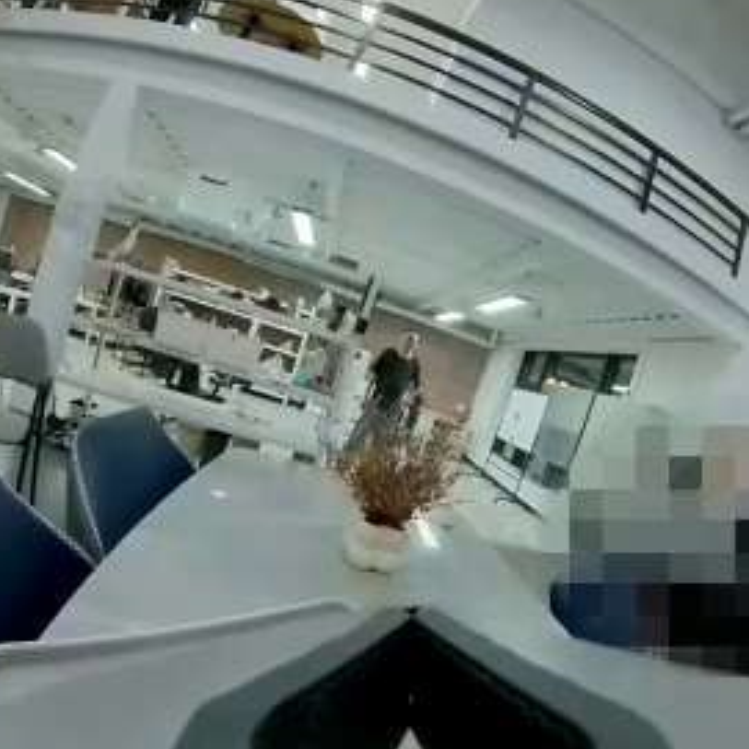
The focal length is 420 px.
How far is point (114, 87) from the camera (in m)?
1.968
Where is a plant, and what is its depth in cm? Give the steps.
Pixel: (399, 473)
Edges: (355, 500), (452, 437)
Apparent size = √((452 - 355)² + (500 - 437)²) = 116 px
Real size ≈ 17.7 cm
Depth = focal length × real size / apparent size = 420 × 17.7 / 116 = 64.1 cm
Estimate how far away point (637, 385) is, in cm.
456.1
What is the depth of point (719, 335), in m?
3.408
